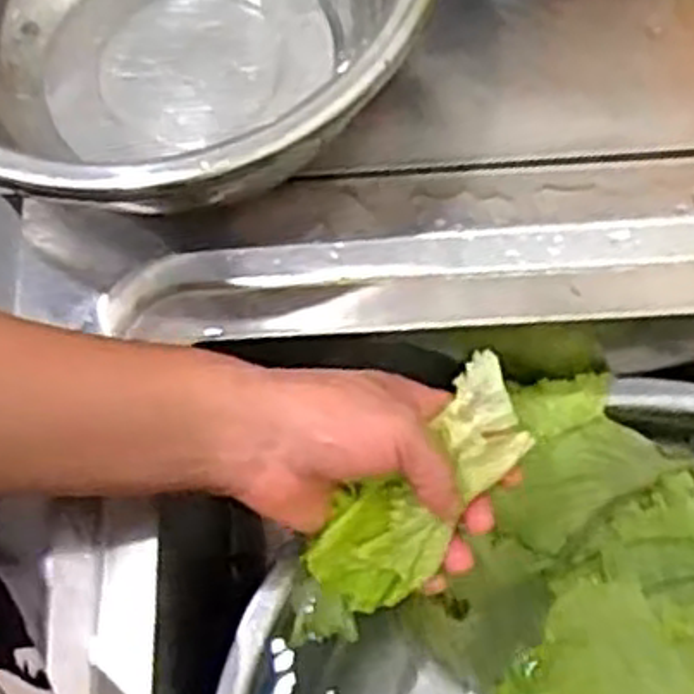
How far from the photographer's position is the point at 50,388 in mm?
392

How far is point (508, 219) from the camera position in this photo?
493mm

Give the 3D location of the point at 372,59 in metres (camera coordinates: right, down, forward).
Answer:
(0.010, -0.105, 0.416)

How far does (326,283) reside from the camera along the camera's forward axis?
498 mm

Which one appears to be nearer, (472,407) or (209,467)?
(209,467)

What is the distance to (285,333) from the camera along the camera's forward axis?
489mm

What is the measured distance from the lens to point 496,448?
1.534 ft

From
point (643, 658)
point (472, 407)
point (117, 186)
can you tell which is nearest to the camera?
point (117, 186)

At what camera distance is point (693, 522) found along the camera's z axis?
0.527 meters

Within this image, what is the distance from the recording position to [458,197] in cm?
49.6

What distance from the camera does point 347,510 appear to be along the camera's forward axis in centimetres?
45.4

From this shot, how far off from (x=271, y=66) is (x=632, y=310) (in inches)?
7.92

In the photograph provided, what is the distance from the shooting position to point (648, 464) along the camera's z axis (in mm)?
547

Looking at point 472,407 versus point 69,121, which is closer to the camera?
point 472,407

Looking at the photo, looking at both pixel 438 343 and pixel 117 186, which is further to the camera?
pixel 438 343

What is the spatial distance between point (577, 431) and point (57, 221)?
26.4 centimetres

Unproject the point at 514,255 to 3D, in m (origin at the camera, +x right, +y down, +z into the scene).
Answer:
(0.074, -0.040, 0.493)

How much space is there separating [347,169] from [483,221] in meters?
0.065

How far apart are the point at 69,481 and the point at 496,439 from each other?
0.174m

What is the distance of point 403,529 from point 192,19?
10.19 inches

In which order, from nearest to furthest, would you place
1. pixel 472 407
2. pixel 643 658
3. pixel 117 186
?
1. pixel 117 186
2. pixel 472 407
3. pixel 643 658

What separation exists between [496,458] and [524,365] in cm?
9.2

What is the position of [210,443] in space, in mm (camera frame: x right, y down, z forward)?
(-50, 36, 414)
